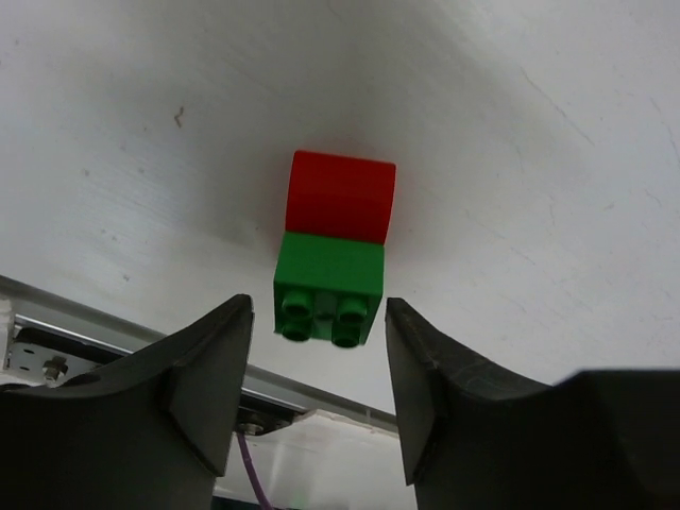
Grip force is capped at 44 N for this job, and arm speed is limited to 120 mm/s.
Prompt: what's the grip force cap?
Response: 44 N

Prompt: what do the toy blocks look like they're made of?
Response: They look like they're made of plastic.

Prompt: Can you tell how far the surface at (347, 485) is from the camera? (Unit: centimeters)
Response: 55.1 centimeters

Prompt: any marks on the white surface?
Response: Yes, it has thin scratches and a few small brownish specks.

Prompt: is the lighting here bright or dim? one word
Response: Dim

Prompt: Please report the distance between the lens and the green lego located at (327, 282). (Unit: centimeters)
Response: 11.9 centimeters

